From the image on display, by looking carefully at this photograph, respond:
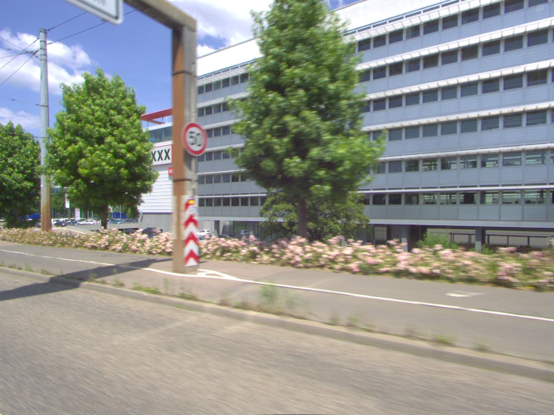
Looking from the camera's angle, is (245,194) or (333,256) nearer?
(333,256)

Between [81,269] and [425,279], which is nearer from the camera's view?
[425,279]

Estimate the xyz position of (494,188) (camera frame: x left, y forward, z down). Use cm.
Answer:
(-1983, 2998, -168)

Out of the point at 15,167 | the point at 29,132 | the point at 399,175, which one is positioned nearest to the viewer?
the point at 15,167

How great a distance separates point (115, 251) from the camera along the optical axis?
43.3ft

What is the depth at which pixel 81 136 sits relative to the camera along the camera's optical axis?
48.7 feet

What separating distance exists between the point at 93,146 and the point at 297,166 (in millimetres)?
10605

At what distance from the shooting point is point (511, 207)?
30.5 m

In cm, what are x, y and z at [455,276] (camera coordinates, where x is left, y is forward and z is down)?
(-351, 650, 131)

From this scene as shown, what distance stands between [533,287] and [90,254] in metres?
13.0

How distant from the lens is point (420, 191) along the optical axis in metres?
34.9

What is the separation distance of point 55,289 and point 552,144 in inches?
1379

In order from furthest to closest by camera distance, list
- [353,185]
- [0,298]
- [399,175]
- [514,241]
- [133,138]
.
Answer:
[514,241] → [399,175] → [133,138] → [353,185] → [0,298]

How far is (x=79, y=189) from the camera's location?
14.7 m

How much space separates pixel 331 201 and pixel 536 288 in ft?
15.7

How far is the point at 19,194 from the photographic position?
22.8 metres

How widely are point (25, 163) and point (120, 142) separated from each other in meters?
12.7

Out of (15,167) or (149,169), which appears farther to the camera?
(15,167)

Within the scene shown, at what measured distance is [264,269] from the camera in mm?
8505

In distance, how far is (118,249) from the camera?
12740mm

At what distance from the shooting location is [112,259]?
35.9 feet

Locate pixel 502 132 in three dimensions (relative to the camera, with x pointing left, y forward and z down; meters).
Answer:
(-21.11, 30.77, -6.73)

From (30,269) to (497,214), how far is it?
34808 mm
